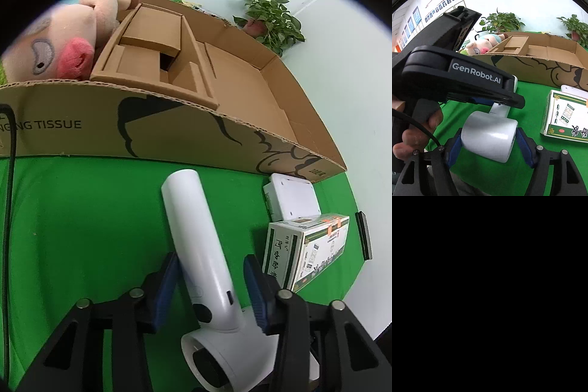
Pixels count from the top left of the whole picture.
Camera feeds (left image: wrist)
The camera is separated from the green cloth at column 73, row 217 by 0.101 metres.
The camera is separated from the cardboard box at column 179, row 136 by 0.117 metres.
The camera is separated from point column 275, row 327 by 0.056 metres.
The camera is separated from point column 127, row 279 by 0.104 metres.
